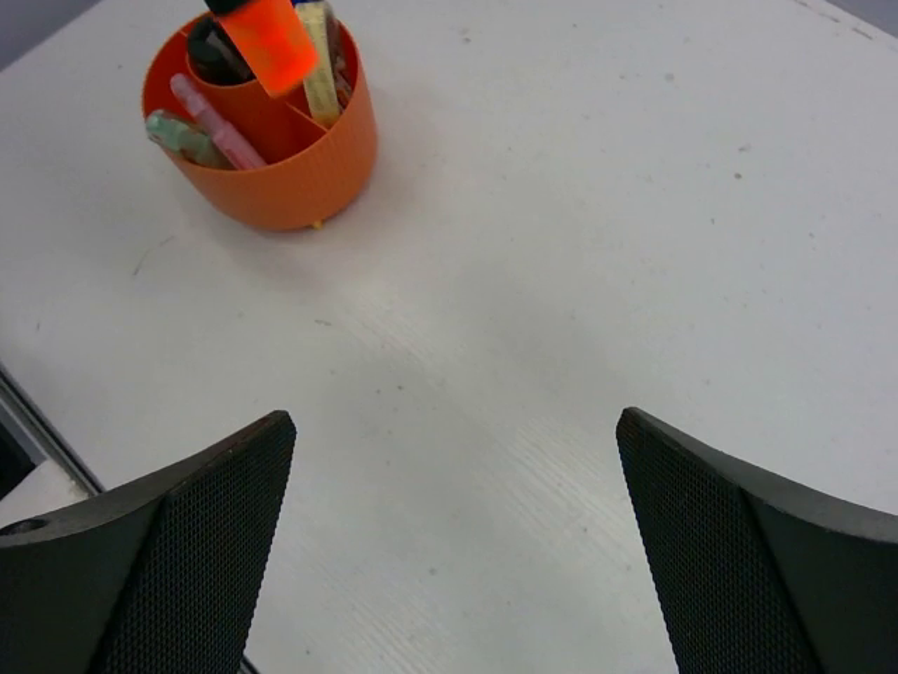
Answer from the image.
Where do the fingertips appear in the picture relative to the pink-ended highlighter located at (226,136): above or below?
below
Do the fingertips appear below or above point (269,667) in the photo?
above
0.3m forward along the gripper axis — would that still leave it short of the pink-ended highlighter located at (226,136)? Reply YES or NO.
NO
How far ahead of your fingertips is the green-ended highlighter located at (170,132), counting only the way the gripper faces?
0.228m
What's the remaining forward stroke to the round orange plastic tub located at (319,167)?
0.240m
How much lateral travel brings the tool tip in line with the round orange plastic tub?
left by 0.092m
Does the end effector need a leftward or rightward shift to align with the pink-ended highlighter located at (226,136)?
left
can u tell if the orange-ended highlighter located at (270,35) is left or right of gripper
left
